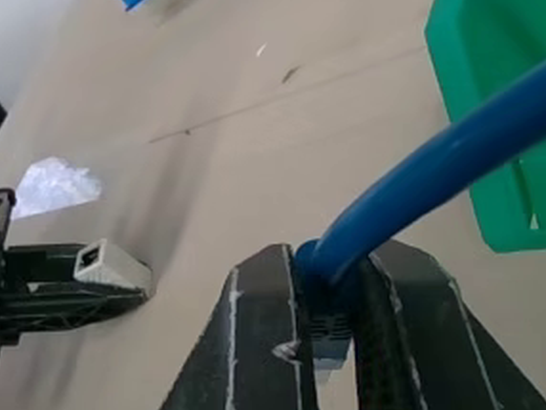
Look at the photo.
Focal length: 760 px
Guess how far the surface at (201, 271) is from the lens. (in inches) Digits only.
13.8

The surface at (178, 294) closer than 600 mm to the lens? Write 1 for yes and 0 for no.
1

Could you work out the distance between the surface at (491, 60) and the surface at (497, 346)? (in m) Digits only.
0.131

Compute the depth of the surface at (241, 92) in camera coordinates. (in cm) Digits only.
42.3

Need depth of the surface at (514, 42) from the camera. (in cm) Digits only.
19.5

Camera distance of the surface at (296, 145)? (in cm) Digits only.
35.1

